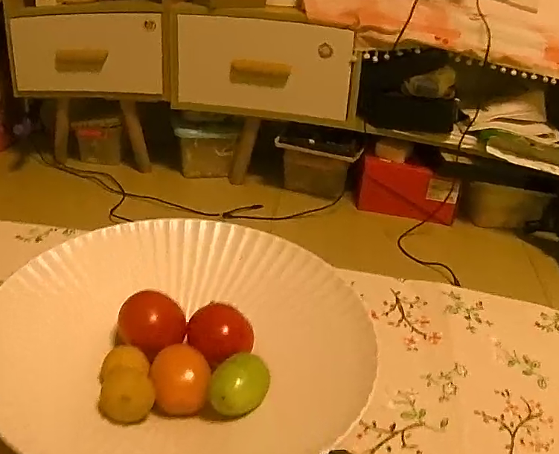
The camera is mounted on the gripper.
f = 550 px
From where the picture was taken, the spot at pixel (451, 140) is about 111 cm away.
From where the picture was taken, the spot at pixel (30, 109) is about 127 cm away.
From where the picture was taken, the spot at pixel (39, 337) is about 27 cm away.
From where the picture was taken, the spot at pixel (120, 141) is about 127 cm away.
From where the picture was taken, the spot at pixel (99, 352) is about 29 cm away.
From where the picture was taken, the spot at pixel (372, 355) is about 27 cm away.
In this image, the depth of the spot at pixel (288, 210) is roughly 118 cm.
